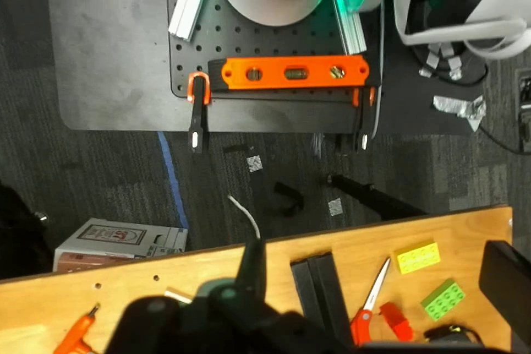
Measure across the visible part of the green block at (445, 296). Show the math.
Real size ≈ 6.4 cm
Endpoints: (427, 313), (458, 286)
Size in pixels = √((458 − 427)² + (313 − 286)²) = 41 px
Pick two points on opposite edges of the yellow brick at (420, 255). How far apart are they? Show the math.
Real size ≈ 6.6 cm
Endpoints: (398, 263), (438, 249)
Size in pixels = √((438 − 398)² + (263 − 249)²) = 42 px
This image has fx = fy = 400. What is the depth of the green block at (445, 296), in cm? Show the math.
Depth = focal length × real size ÷ size in pixels = 400 × 6.4 ÷ 41 = 62.4 cm
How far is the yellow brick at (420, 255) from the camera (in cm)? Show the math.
Depth = focal length × real size ÷ size in pixels = 400 × 6.6 ÷ 42 = 62.9 cm
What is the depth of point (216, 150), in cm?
142.5
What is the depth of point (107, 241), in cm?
125.4
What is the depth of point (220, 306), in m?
0.109
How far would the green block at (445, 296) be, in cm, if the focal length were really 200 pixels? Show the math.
Depth = focal length × real size ÷ size in pixels = 200 × 6.4 ÷ 41 = 31.2 cm
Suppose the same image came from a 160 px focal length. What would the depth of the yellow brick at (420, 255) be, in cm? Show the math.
Depth = focal length × real size ÷ size in pixels = 160 × 6.6 ÷ 42 = 25.1 cm
